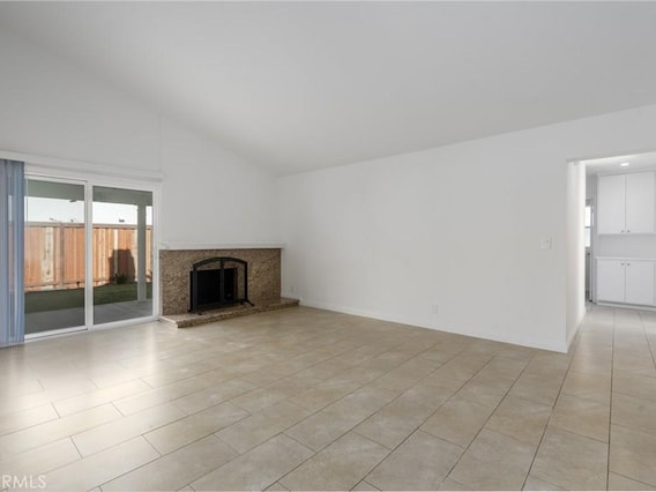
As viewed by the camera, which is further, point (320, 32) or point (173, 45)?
point (173, 45)

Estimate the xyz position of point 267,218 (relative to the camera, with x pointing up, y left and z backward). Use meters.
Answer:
(0.55, 1.24, -6.91)

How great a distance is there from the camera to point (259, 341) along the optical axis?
4.25 metres

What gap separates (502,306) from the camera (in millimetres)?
4305

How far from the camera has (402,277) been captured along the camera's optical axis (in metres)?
5.21

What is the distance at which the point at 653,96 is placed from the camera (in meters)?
3.26

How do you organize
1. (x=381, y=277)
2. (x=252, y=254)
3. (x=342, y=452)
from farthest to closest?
(x=252, y=254) → (x=381, y=277) → (x=342, y=452)

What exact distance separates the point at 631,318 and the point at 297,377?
18.8 feet

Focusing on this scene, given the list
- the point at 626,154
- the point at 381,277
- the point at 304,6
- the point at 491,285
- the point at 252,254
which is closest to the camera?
the point at 304,6

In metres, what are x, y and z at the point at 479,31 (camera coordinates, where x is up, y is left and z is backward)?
(1.73, -1.22, -2.82)

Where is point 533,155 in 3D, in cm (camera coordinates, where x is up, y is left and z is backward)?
(105, -237, -406)

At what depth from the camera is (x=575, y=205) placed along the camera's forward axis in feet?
15.6

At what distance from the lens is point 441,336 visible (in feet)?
14.8

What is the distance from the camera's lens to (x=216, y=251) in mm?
5896

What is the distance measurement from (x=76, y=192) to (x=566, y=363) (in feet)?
20.4

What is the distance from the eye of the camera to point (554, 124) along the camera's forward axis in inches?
154

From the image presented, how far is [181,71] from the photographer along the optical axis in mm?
4112

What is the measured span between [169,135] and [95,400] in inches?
163

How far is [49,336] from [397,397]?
173 inches

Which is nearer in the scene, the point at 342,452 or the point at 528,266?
the point at 342,452

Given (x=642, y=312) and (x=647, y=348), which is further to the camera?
(x=642, y=312)

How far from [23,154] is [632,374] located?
6926 mm

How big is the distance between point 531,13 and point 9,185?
18.0 feet
